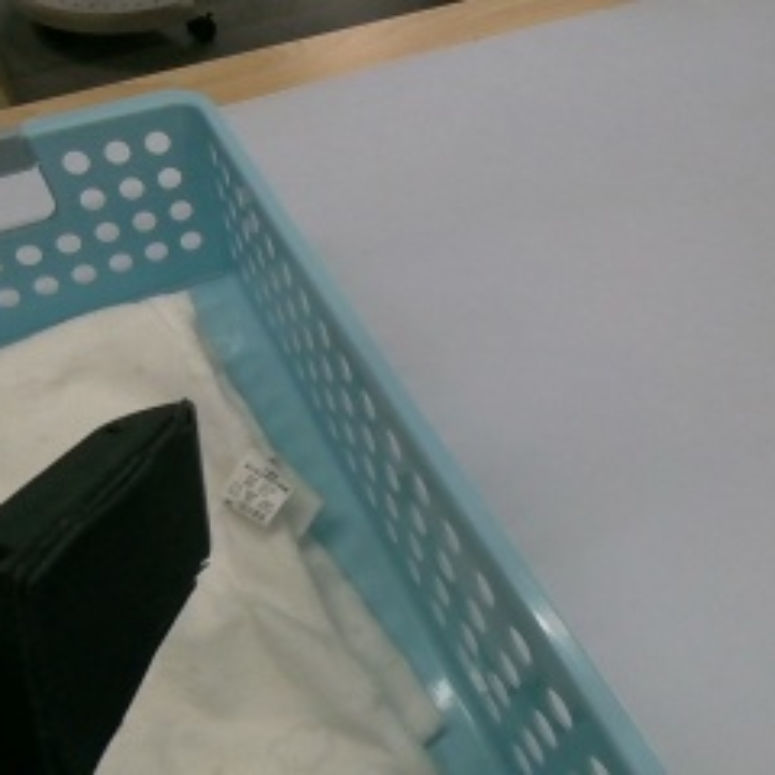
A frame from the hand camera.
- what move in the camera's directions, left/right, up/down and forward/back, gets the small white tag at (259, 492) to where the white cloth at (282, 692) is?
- right 1.2 cm; down 5.1 cm; back 2.4 cm
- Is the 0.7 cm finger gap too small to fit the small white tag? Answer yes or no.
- yes
